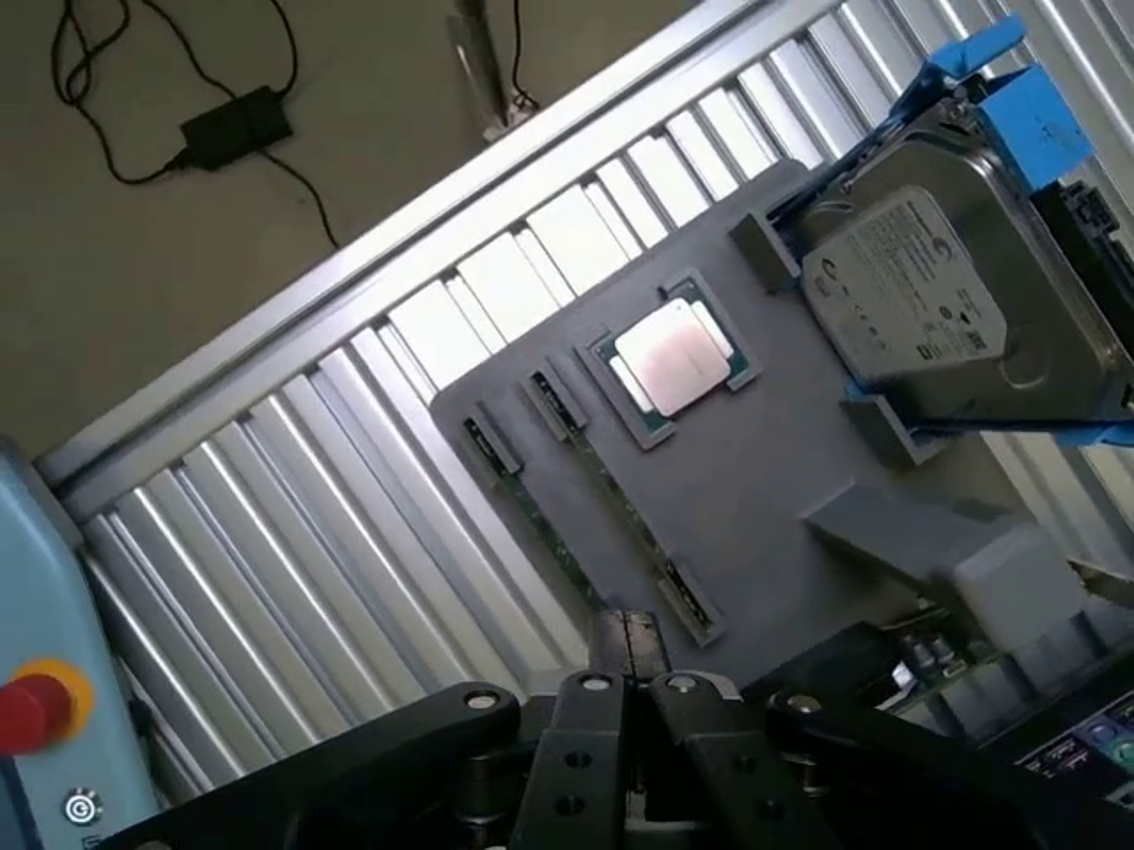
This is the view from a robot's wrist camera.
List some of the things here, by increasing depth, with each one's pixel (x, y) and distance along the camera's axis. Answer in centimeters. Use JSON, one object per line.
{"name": "gray plastic tray", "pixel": [727, 487], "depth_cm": 32.2}
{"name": "black power adapter", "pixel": [215, 139], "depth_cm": 113.9}

